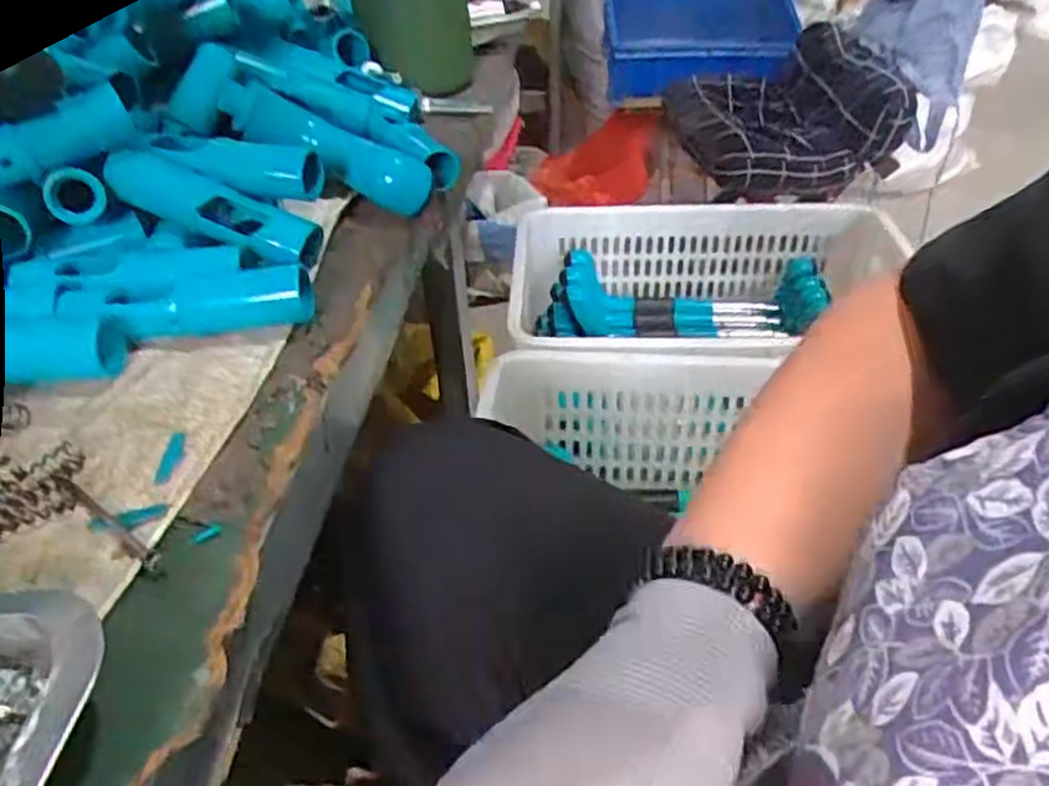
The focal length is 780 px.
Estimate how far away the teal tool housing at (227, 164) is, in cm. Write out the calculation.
Edge pixels: (149, 148), (324, 170)
Actual size ≈ 10.1 cm
Apparent size = √((324 − 149)² + (170 − 148)²) = 176 px
Depth = focal length × actual size / apparent size = 780 × 10.1 / 176 = 44.8 cm
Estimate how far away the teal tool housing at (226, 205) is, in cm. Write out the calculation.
Edge pixels: (104, 163), (319, 255)
Actual size ≈ 13.0 cm
Apparent size = √((319 − 104)² + (255 − 163)²) = 234 px
Depth = focal length × actual size / apparent size = 780 × 13.0 / 234 = 43.3 cm
